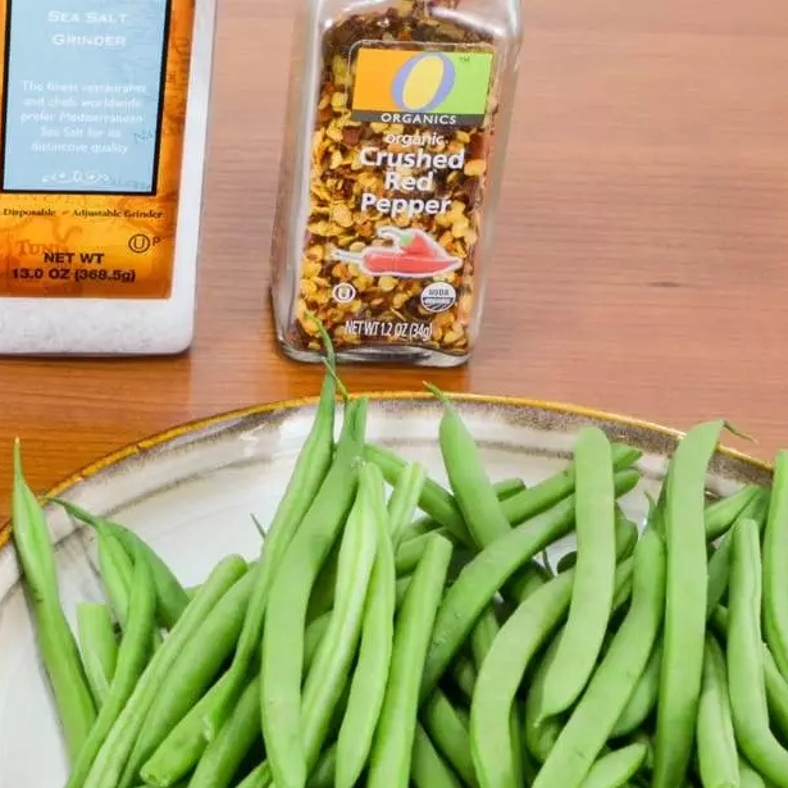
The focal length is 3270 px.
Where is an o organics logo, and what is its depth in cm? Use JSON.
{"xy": [420, 83], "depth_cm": 93.1}
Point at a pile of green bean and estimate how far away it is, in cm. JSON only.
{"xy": [520, 759], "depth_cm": 76.4}
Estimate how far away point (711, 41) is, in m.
1.23
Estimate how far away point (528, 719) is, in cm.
77.0
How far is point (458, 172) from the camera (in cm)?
95.0
